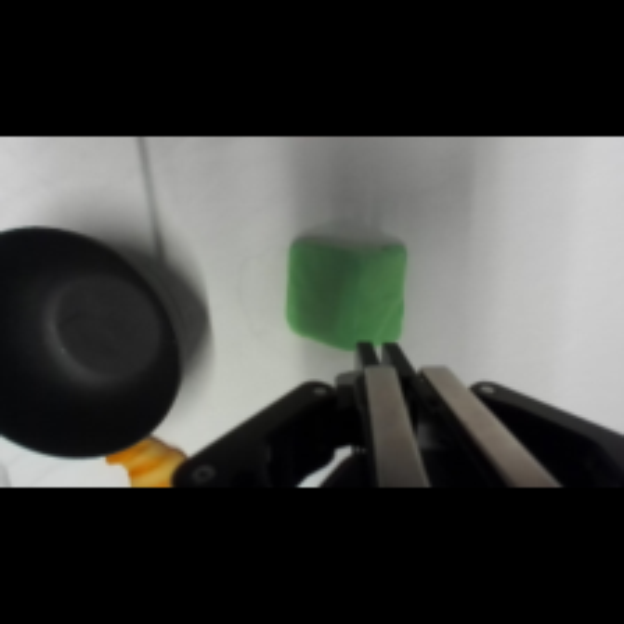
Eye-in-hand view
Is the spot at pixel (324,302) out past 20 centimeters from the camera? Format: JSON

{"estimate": true}

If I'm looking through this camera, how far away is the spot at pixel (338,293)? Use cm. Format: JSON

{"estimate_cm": 25.2}

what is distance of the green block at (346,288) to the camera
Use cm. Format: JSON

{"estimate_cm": 24.8}

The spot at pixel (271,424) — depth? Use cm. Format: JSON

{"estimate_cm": 9.5}

